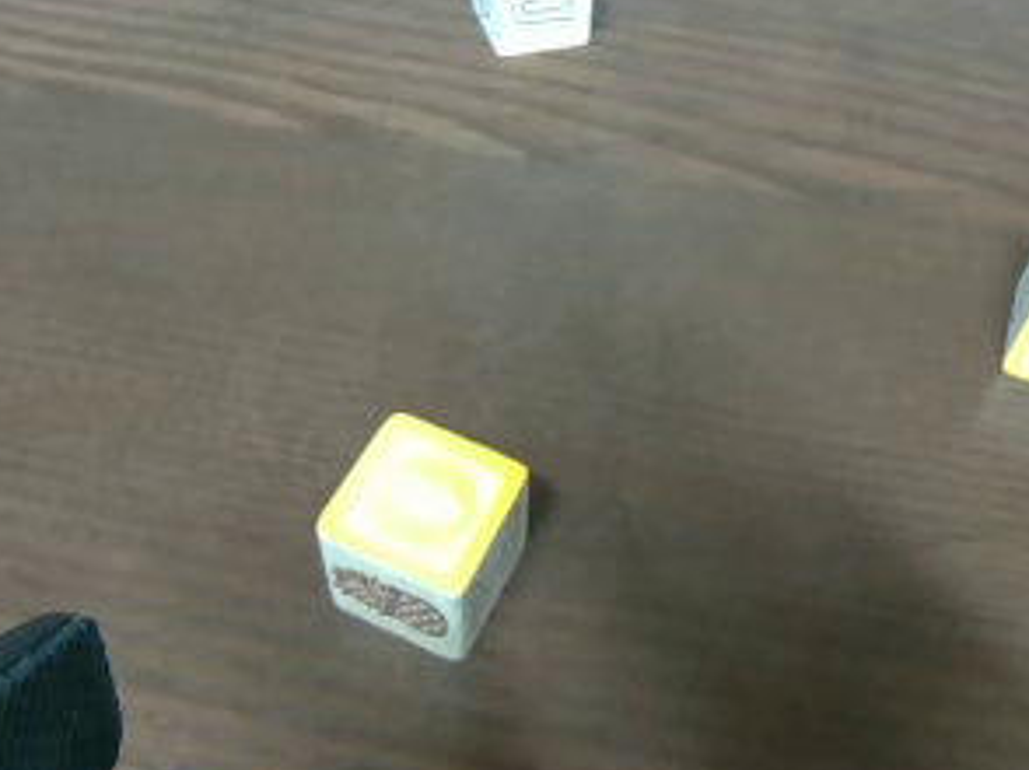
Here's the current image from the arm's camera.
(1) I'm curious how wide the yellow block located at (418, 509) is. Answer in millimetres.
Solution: 30 millimetres
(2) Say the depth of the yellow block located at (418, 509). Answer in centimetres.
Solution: 20.7 centimetres
